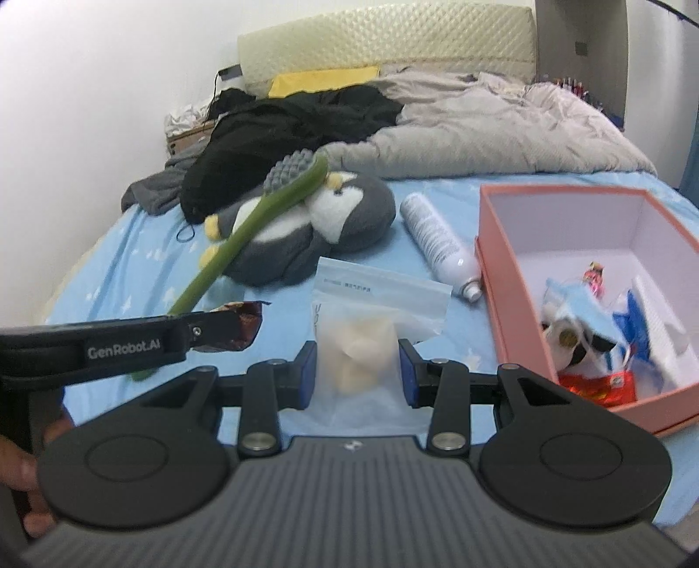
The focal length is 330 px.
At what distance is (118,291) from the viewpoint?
546mm

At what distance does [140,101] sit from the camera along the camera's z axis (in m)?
1.357

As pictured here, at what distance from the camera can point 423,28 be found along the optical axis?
144.5 cm

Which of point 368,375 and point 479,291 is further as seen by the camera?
point 479,291

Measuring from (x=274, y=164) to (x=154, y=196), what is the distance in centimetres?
47.9

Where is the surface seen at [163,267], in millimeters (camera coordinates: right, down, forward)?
(-381, -7, 563)

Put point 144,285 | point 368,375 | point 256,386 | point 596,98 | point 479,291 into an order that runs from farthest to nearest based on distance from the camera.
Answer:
1. point 596,98
2. point 144,285
3. point 479,291
4. point 368,375
5. point 256,386

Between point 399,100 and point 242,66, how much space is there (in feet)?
4.416

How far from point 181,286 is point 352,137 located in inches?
19.18

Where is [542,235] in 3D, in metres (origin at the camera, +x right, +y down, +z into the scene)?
(0.288, -0.055, 0.437)

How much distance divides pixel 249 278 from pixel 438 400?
43.0cm

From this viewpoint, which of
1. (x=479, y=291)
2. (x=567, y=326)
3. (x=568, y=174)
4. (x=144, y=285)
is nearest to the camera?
(x=567, y=326)

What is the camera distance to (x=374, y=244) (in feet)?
1.762

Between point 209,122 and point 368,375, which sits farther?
point 209,122

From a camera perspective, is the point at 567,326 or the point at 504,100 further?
the point at 504,100

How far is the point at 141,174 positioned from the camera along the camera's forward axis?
1471 millimetres

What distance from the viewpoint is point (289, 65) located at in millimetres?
1662

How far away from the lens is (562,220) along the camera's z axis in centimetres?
41.6

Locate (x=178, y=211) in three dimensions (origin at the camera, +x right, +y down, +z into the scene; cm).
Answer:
(-47.5, -15.9, 77.1)

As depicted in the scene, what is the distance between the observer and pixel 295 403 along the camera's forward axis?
0.285 ft

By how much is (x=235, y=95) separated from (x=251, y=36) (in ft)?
1.360

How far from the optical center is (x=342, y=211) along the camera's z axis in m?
0.475

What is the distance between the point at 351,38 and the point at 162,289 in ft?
5.729
